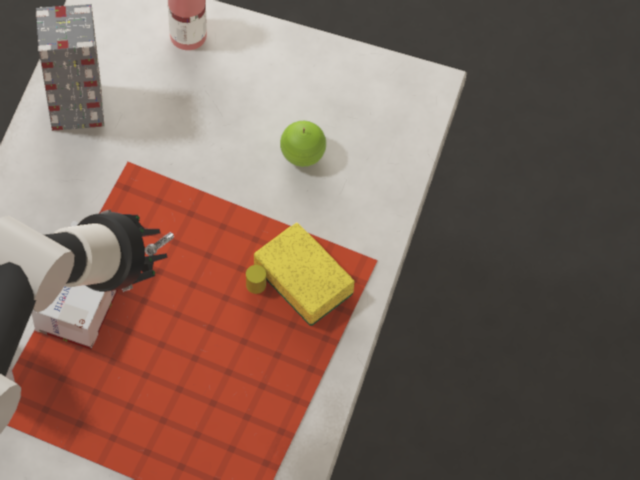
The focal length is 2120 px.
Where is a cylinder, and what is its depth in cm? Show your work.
Pixel: (255, 279)
Edges: (256, 265), (256, 293)
Span in pixels = 293 - 265 = 28 px
Actual span ≈ 3.5 cm
Distance from the camera = focal length × actual span / span in pixels = 2120 × 3.5 / 28 = 265.0 cm
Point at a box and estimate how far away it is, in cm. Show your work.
Pixel: (70, 66)
Edges: (42, 70), (98, 64)
Span in pixels = √((98 - 42)² + (70 - 64)²) = 56 px
Actual span ≈ 7.0 cm
Distance from the camera = focal length × actual span / span in pixels = 2120 × 7.0 / 56 = 265.0 cm
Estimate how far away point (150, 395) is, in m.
2.564
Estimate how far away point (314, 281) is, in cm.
260.4
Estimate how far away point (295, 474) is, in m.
2.524
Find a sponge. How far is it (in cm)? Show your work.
Pixel: (304, 274)
Edges: (272, 240), (335, 307)
Span in pixels = √((335 - 272)² + (307 - 240)²) = 92 px
Actual span ≈ 11.5 cm
Distance from the camera = focal length × actual span / span in pixels = 2120 × 11.5 / 92 = 265.0 cm
